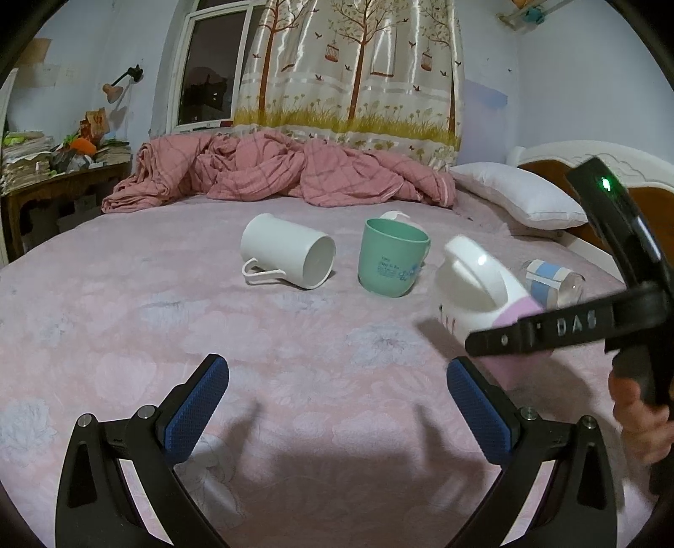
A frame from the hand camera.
### Give me the longest visible dimension of the plain white mug at 291,252. [centimetres] Answer in a sentence.
End to end, the plain white mug at 291,252 spans about 13.1 cm.

### Which sits further from the lens, the pink quilt at 263,164 or the white pillow? Answer in a sentence.
Checking the white pillow against the pink quilt at 263,164, the farther from the camera turns out to be the pink quilt.

### Width across the plain white mug at 291,252, please. [centimetres] Answer in a sentence.
From the image, the width of the plain white mug at 291,252 is estimated at 7.5 cm.

### distance the green cup at 394,248 and the pink quilt at 263,164
[centimetres] Answer in a sentence.
In the real scene, the green cup at 394,248 and the pink quilt at 263,164 are separated by 78.9 cm, point to point.

